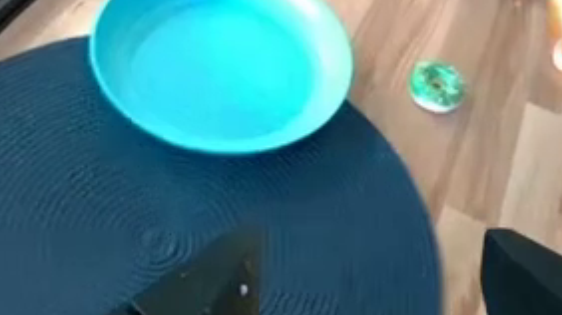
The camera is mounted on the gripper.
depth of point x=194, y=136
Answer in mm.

475 millimetres

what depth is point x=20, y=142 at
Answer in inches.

18 inches

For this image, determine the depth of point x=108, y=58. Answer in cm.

50 centimetres

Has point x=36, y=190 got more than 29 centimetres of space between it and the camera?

yes

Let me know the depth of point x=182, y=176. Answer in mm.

469 millimetres

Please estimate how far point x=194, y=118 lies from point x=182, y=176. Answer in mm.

52 millimetres

